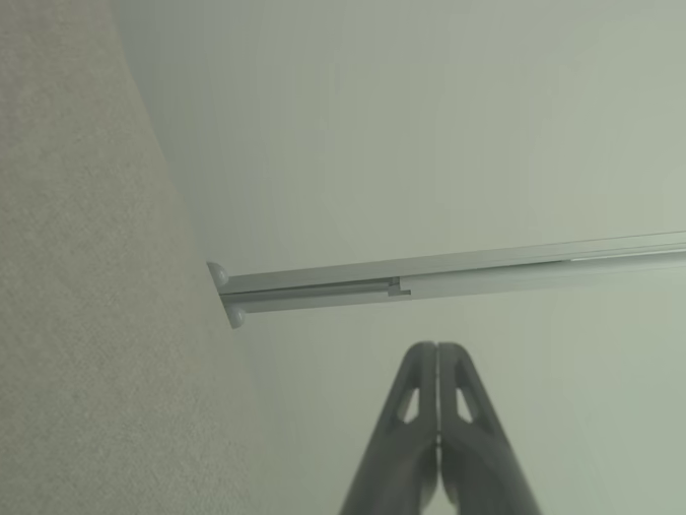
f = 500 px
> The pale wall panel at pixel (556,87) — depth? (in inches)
approximately 23.5 inches
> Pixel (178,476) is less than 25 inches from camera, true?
yes
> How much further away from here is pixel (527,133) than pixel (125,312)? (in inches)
approximately 13.5 inches
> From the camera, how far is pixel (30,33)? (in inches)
approximately 10.1 inches
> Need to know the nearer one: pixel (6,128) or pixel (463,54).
pixel (6,128)
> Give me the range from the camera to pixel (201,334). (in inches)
approximately 14.4 inches
